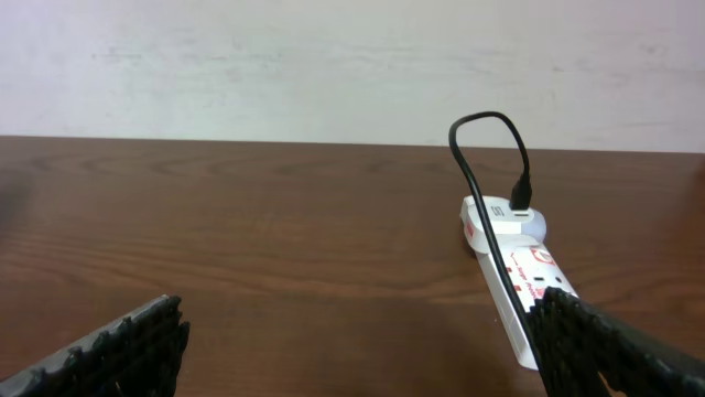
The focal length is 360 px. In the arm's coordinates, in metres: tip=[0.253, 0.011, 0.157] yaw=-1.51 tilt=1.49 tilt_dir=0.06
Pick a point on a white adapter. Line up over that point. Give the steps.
White adapter: at (534, 271)
Going straight down, the gripper lands: below the picture
Error right in the picture ≈ 0.161 m
Error up in the picture ≈ 0.175 m
Picture right, in the arm's axes = (cos(yaw), sin(yaw)) = (cos(-1.51), sin(-1.51)) = (0.061, -0.998)
Picture up, in the arm's axes = (-sin(yaw), cos(yaw)) = (0.998, 0.061)
Move = error right × picture right + error up × picture up = 0.161 × (0.061, -0.998) + 0.175 × (0.998, 0.061) = (0.184, -0.150) m
Target = tip + move = (0.253, 0.011) + (0.184, -0.150) = (0.437, -0.139) m
Distance to move = √(0.184² + (-0.150)²) = 0.237 m
Already lined up (within 0.02 m)? 0.237 ≥ 0.02, so no
